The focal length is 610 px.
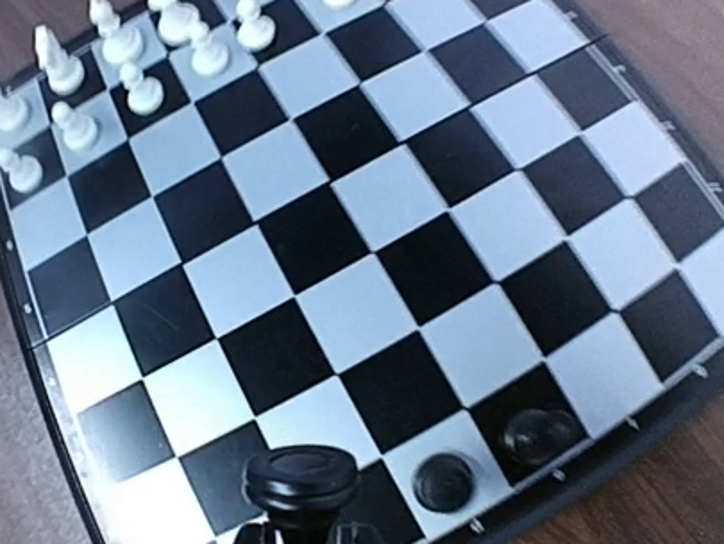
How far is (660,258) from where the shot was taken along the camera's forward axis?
0.676ft

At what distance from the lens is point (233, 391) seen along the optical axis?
204mm

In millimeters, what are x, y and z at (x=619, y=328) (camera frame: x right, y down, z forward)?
(90, 20, 200)

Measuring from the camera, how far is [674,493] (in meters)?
0.197

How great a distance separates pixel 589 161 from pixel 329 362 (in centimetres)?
12.2

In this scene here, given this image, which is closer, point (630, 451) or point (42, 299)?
point (630, 451)

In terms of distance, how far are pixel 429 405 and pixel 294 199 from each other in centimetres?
8.9

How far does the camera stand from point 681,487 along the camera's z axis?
0.197 meters

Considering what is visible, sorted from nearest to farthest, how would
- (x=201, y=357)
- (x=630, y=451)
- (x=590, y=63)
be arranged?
(x=630, y=451), (x=201, y=357), (x=590, y=63)

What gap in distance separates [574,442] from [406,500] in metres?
0.058

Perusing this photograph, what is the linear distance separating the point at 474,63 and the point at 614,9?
0.091 meters

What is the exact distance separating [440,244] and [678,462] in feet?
0.404

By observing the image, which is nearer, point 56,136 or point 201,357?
point 201,357

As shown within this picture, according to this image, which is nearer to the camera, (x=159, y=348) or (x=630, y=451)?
(x=630, y=451)

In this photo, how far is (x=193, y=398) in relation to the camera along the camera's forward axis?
0.204m

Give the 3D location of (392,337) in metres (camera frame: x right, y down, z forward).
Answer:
(0.010, 0.022, 0.205)

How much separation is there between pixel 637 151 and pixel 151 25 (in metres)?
0.221

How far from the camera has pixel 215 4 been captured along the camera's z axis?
256mm

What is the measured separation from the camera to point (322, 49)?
9.57 inches

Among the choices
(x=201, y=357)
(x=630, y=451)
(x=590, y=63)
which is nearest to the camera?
(x=630, y=451)

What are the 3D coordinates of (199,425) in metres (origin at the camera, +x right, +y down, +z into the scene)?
(-0.055, 0.054, 0.201)

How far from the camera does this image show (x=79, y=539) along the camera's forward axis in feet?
0.673

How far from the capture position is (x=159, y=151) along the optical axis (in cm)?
23.4
